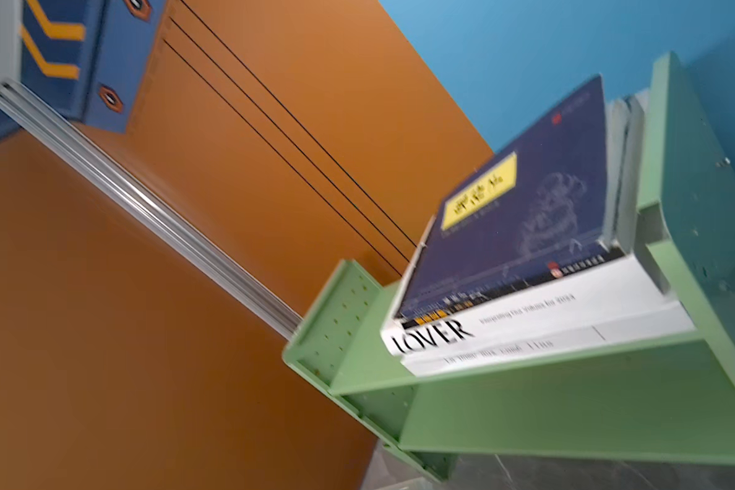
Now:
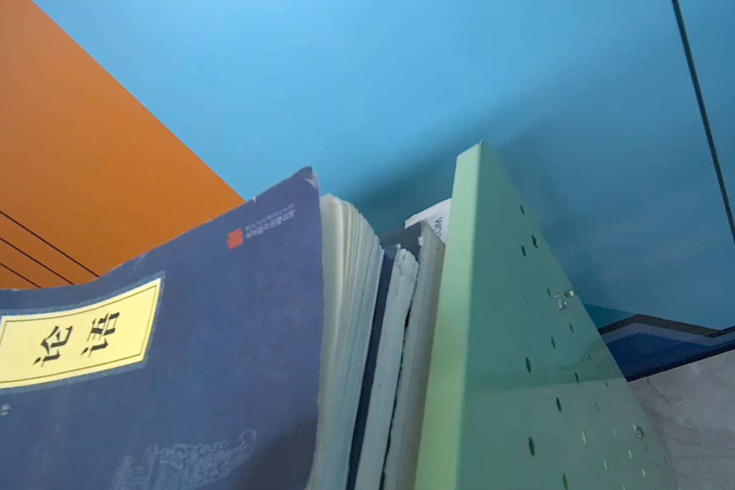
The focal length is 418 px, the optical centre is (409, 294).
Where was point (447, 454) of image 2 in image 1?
[660, 166]
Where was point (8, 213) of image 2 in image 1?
[323, 145]
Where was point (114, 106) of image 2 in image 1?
[409, 67]
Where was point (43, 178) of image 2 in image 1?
[352, 119]
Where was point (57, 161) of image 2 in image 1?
[364, 106]
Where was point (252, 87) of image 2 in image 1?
[500, 46]
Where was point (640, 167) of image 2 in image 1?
out of view
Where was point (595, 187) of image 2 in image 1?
out of view
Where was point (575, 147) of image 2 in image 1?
out of view
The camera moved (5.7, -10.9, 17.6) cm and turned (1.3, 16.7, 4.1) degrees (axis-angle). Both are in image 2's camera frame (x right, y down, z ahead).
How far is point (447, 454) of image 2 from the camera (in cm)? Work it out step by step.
Match in image 1: (660, 166)
Lens distortion: small, but non-square pixels can throw off triangulation
Estimated depth: about 10.3 cm
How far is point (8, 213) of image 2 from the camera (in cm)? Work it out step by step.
Match in image 1: (323, 145)
Lens distortion: small, but non-square pixels can throw off triangulation
Estimated depth: about 38.9 cm
